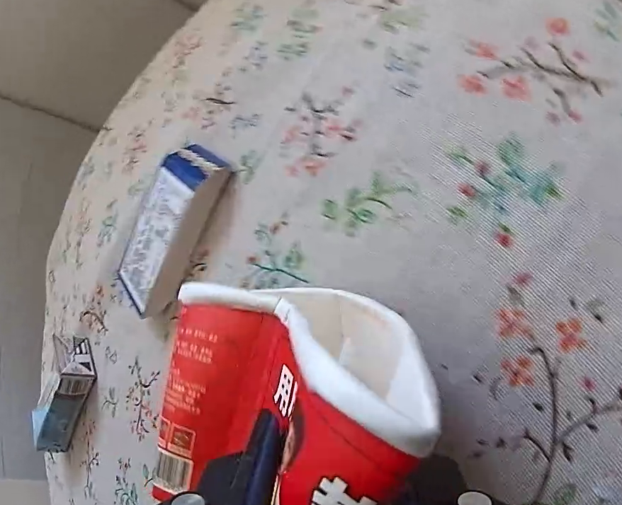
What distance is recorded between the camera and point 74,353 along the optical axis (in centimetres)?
32.7

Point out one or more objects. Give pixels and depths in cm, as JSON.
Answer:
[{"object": "squashed red noodle cup", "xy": [312, 414], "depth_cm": 7.8}]

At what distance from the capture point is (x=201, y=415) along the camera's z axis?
0.12 meters

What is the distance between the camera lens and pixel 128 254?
0.918 feet

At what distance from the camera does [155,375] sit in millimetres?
255

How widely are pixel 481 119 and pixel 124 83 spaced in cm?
99.3

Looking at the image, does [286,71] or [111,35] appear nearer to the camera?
[286,71]

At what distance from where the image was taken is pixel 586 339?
0.351 ft

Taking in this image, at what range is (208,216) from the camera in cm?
25.4

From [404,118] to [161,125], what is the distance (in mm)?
232

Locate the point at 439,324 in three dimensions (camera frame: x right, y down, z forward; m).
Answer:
(0.043, 0.024, 0.141)

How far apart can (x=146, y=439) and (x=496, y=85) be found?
10.75 inches

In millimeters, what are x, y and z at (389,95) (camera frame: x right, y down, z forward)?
(34, -71, 184)

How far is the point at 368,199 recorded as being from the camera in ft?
0.58

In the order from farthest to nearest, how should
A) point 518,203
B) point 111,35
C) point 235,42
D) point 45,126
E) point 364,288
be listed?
point 45,126, point 111,35, point 235,42, point 364,288, point 518,203

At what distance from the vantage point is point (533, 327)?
0.392ft

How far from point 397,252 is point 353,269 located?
0.02 metres

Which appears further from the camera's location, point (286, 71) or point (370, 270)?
point (286, 71)
